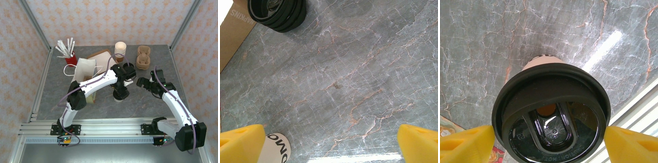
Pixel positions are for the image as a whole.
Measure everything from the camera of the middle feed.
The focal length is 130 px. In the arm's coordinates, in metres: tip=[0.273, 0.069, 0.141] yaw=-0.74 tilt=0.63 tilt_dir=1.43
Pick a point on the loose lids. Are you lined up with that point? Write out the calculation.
Loose lids: at (278, 12)
Spot straight below the gripper: (361, 107)
Gap right in the image ≈ -0.112 m
Gap up in the image ≈ 0.147 m
Image right, in the arm's axes = (cos(yaw), sin(yaw)) = (cos(-0.74), sin(-0.74)) = (0.738, -0.674)
Image up, in the arm's axes = (-sin(yaw), cos(yaw)) = (0.674, 0.738)
Move = gap right · image right + gap up · image up = -0.112 · (0.738, -0.674) + 0.147 · (0.674, 0.738) = (0.016, 0.184) m
Target = tip + move = (0.273, 0.069) + (0.016, 0.184) = (0.289, 0.253) m
Length of the move = √(0.016² + 0.184²) = 0.185 m
Lined up (within 0.02 m)? 0.185 ≥ 0.02, so no
